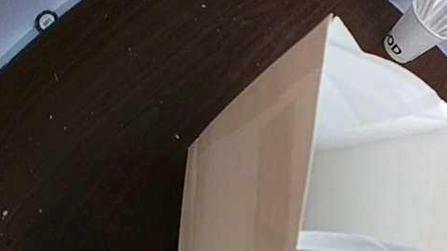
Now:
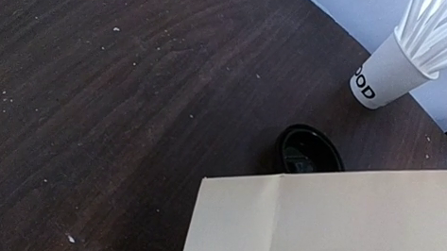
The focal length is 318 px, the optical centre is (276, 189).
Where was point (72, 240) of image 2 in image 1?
[177, 137]
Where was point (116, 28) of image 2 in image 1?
[203, 5]
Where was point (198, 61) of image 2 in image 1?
[263, 27]
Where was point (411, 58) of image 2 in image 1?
[423, 22]
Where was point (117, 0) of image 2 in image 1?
out of view
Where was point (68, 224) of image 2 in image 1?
[175, 127]
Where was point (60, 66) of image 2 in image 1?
[166, 32]
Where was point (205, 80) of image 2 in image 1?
[268, 40]
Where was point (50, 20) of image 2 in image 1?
[155, 0]
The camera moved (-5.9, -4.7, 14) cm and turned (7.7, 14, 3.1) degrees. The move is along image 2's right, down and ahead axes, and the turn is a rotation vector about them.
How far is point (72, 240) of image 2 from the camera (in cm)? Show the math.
Same point in image 1: (177, 137)
Lens distortion: too large to triangulate
Depth by eye ≈ 20.7 cm
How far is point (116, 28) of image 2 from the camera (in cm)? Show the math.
Same point in image 1: (203, 5)
Lens distortion: too large to triangulate
Depth by eye ≈ 28.4 cm
